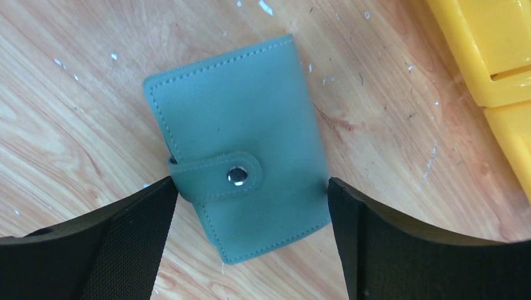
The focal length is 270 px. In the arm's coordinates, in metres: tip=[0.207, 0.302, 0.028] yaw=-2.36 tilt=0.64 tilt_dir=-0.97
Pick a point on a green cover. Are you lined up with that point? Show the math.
Green cover: pixel (229, 102)
Going straight down, the gripper lands at: (252, 183)
Offset right in the picture ~ -0.011 m
Offset up in the picture ~ 0.045 m
Picture right, in the arm's axes = (cos(yaw), sin(yaw)) = (cos(-2.36), sin(-2.36)) = (-0.710, -0.704)
Picture up, in the arm's axes = (-sin(yaw), cos(yaw)) = (0.704, -0.710)
Move = offset right * picture right + offset up * picture up = -0.011 * (-0.710, -0.704) + 0.045 * (0.704, -0.710) = (0.039, -0.024) m
Goal = tip + move = (0.207, 0.302) + (0.039, -0.024) = (0.246, 0.278) m
Distance to move = sqrt(0.039**2 + (-0.024)**2) = 0.046 m
Lined up (within 0.02 m)? 0.046 >= 0.02, so no
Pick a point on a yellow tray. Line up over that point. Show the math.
Yellow tray: pixel (485, 25)
Going straight down, the gripper lands at: (252, 183)
Offset right in the picture ~ 0.097 m
Offset up in the picture ~ 0.079 m
Picture right, in the arm's axes = (cos(yaw), sin(yaw)) = (cos(-2.36), sin(-2.36)) = (-0.710, -0.704)
Picture up, in the arm's axes = (-sin(yaw), cos(yaw)) = (0.704, -0.710)
Move = offset right * picture right + offset up * picture up = 0.097 * (-0.710, -0.704) + 0.079 * (0.704, -0.710) = (-0.013, -0.124) m
Goal = tip + move = (0.207, 0.302) + (-0.013, -0.124) = (0.194, 0.178) m
Distance to move = sqrt((-0.013)**2 + (-0.124)**2) = 0.125 m
Already lined up (within 0.02 m)? 0.125 >= 0.02, so no
